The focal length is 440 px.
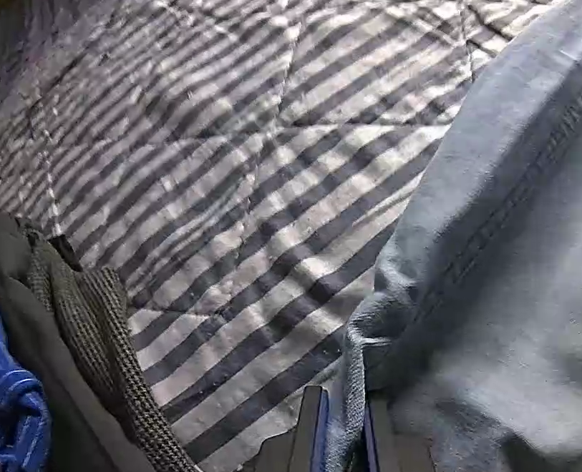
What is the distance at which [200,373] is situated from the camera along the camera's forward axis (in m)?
0.188

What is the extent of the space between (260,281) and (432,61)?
0.142m

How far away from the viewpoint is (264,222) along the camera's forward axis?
206 millimetres

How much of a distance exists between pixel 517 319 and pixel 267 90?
0.179 meters

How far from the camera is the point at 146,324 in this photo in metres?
0.210

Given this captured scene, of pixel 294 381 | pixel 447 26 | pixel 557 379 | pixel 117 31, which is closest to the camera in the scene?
pixel 557 379

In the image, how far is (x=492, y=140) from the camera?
0.141m

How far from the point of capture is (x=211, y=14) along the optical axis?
0.306m

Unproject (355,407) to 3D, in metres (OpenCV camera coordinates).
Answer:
(0.017, 0.047, 0.114)

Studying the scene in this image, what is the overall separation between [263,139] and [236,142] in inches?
0.64

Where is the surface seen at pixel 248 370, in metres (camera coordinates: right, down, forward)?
(-0.019, 0.056, 0.180)

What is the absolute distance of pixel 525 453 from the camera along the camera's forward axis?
11.8 cm

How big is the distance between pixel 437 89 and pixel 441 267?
108 mm

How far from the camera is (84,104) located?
326 millimetres

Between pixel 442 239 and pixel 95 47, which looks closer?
pixel 442 239

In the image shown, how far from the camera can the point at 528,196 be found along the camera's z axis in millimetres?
141

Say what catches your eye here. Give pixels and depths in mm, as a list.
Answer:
- striped bed cover (234, 84): 257 mm

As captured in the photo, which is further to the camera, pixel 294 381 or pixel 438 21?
pixel 438 21
